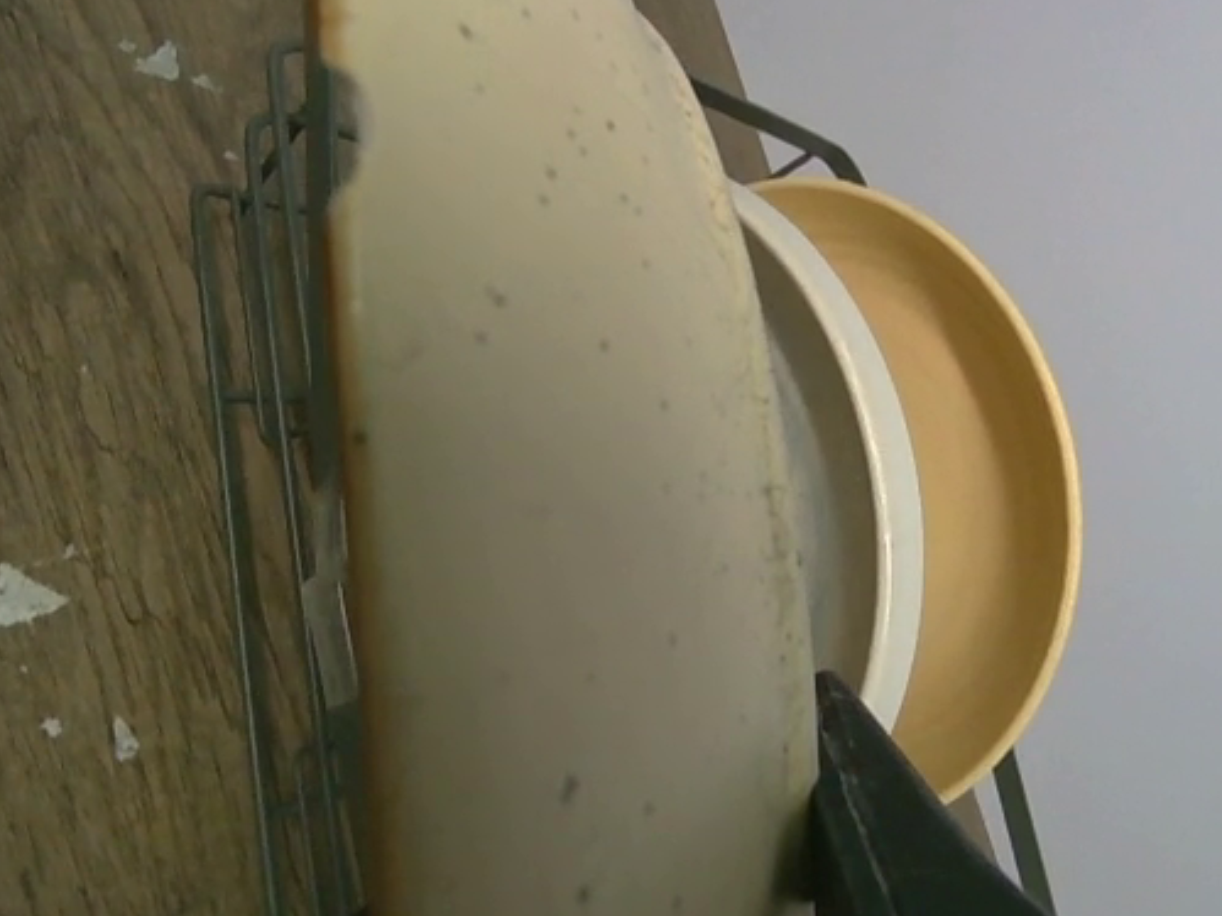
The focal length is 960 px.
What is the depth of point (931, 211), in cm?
54.0
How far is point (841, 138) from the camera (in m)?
0.567
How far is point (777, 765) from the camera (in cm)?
6.9
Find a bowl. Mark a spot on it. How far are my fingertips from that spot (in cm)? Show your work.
Where the fingertips would meet: at (701, 727), depth ~ 9.5 cm
Bowl: at (975, 388), depth ~ 26.8 cm
Ahead = object depth - fingertip depth = 26.8 - 9.5 = 17.3 cm
Right of the fingertips ~ 8.0 cm
Down from the fingertips ~ -3.3 cm
Total distance = sqrt(ahead**2 + right**2 + down**2) = sqrt(17.3**2 + 8.0**2 + (-3.3)**2) = 19.3 cm
